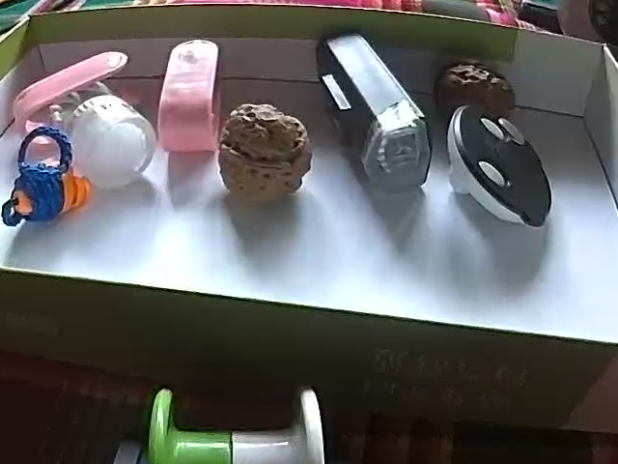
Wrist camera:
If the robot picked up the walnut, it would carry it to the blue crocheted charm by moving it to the left in the frame.
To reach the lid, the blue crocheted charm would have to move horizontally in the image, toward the right.
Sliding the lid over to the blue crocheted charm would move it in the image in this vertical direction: up.
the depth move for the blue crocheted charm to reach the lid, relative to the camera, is closer
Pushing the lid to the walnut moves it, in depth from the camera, farther
